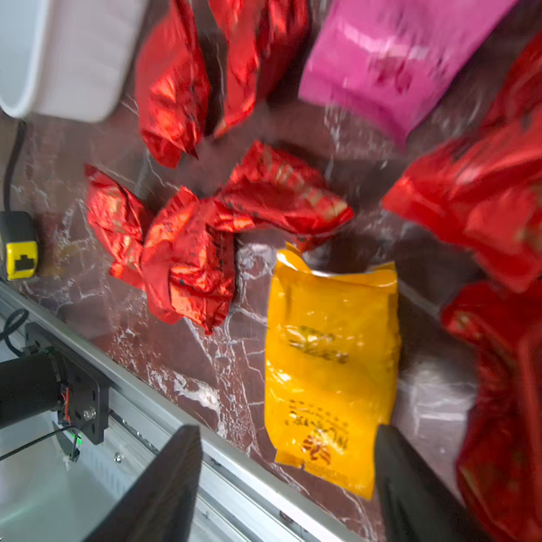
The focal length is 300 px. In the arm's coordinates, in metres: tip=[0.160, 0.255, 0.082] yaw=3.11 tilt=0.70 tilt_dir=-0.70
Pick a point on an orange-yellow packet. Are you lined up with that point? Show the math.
Orange-yellow packet: at (330, 366)
Where the gripper would land, going straight down: (329, 400)
Offset right in the image ~ 0.000 m
Offset up in the image ~ 0.013 m
Image right, in the arm's axes = (cos(yaw), sin(yaw)) = (cos(3.11), sin(3.11)) = (-1.000, 0.032)
Image up, in the arm's axes = (-sin(yaw), cos(yaw)) = (-0.032, -1.000)
Move = offset right * image right + offset up * image up = 0.000 * (-1.000, 0.032) + 0.013 * (-0.032, -1.000) = (0.000, -0.013) m
New position = tip + move = (0.160, 0.255) + (0.000, -0.013) = (0.160, 0.242) m
Length of the move = sqrt(0.000**2 + (-0.013)**2) = 0.013 m
Lined up (within 0.02 m)? 0.013 < 0.02, so yes
